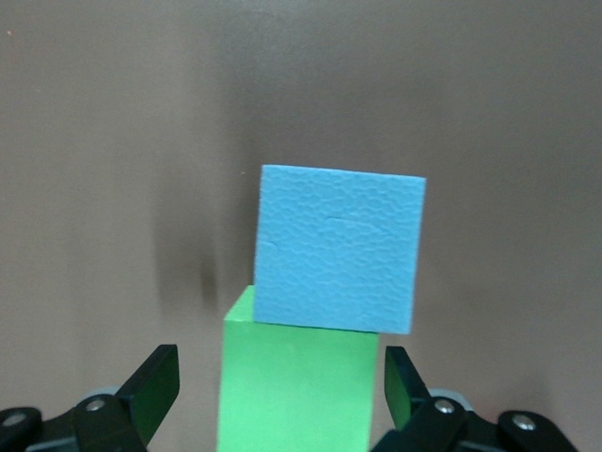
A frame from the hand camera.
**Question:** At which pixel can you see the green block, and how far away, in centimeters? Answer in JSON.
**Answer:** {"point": [299, 395], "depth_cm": 14}

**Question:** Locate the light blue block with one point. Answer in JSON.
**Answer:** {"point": [339, 250]}

